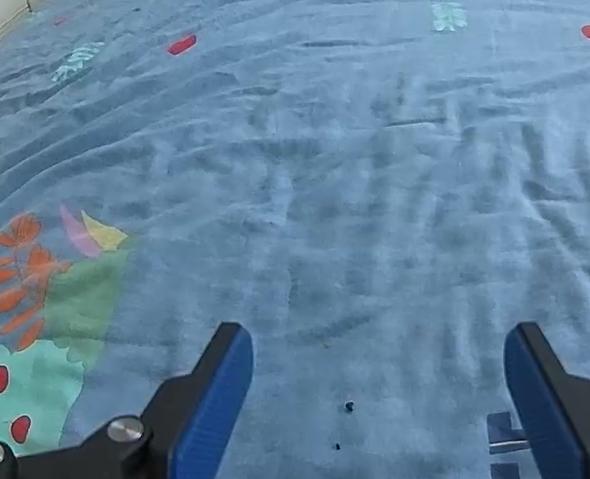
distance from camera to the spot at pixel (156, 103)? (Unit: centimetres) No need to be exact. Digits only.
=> 52
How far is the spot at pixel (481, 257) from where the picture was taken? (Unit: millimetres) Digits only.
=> 331
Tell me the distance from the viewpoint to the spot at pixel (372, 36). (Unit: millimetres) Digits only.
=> 562
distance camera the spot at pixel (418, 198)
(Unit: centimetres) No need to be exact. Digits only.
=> 38
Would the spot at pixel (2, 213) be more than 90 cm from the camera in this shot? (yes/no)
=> No
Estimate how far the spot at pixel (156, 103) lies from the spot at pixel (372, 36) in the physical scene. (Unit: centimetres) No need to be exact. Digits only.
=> 27
